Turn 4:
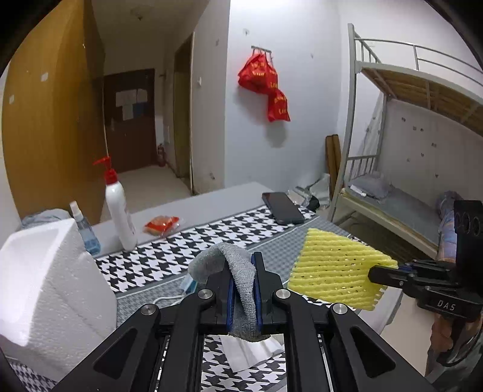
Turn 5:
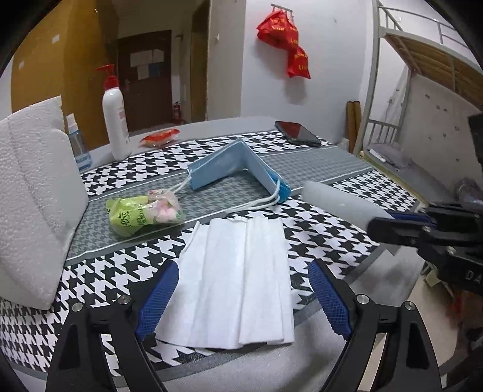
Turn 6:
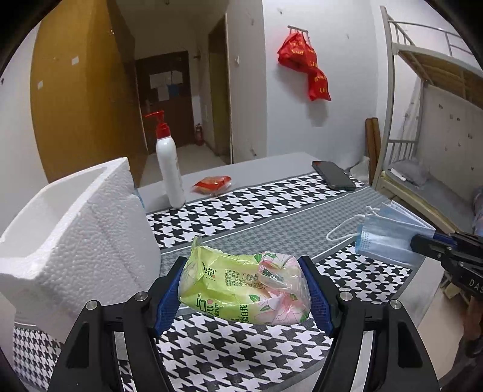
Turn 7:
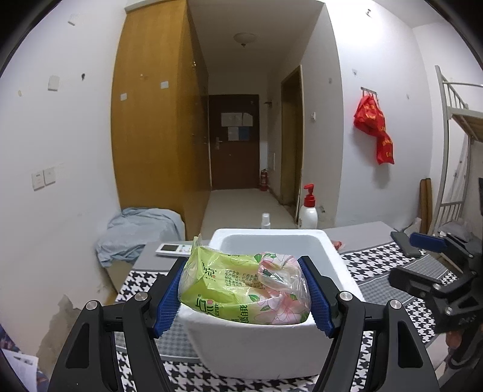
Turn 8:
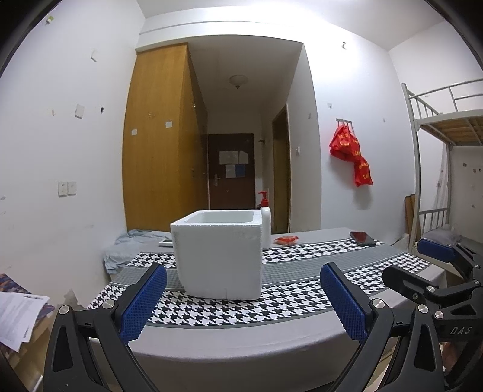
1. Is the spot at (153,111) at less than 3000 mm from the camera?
Yes
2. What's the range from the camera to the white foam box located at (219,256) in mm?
336
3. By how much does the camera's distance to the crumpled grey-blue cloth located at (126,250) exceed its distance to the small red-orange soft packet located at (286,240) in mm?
546
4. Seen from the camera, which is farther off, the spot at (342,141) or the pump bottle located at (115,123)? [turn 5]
spot at (342,141)
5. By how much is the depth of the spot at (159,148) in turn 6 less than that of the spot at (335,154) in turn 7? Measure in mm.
1082
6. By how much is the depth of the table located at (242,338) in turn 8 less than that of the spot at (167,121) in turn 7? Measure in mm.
935
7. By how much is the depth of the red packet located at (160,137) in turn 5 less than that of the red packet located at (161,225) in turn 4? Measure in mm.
67
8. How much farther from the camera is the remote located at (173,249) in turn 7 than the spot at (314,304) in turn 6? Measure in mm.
419
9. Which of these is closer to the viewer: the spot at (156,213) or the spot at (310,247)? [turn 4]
spot at (310,247)
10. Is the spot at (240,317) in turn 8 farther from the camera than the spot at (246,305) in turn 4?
Yes
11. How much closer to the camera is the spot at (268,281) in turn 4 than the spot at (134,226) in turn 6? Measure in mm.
92
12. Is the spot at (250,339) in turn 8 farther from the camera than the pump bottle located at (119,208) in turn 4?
No
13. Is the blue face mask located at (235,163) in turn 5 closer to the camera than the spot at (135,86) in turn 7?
Yes
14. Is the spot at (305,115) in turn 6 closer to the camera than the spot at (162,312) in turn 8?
No
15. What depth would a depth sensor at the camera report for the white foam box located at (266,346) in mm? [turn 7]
139
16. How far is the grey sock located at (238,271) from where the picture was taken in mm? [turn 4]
95
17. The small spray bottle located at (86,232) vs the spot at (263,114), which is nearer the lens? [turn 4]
small spray bottle located at (86,232)
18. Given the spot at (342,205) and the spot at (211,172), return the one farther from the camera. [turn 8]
spot at (211,172)
